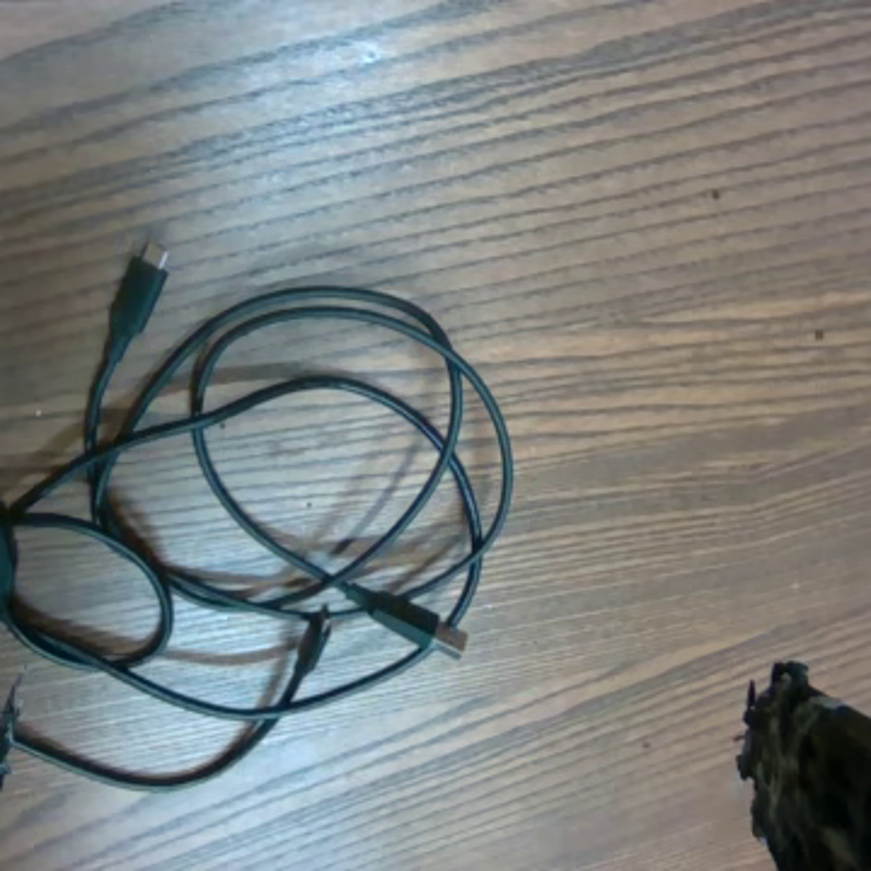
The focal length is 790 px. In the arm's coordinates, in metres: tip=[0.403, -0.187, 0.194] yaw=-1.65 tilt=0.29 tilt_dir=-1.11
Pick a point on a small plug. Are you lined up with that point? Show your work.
Small plug: at (412, 620)
Spot straight below the gripper: (241, 365)
Offset right in the image ≈ 0.058 m
Offset up in the image ≈ -0.094 m
Image right, in the arm's axes = (cos(yaw), sin(yaw)) = (cos(-1.65), sin(-1.65)) = (-0.079, -0.997)
Image up, in the arm's axes = (-sin(yaw), cos(yaw)) = (0.997, -0.079)
Move = offset right × image right + offset up × image up = 0.058 × (-0.079, -0.997) + (-0.094) × (0.997, -0.079) = (-0.098, -0.050) m
Target = tip + move = (0.403, -0.187) + (-0.098, -0.050) = (0.305, -0.237) m
Length of the move = √((-0.098)² + (-0.050)²) = 0.110 m
Lined up (within 0.02 m)? 0.110 ≥ 0.02, so no
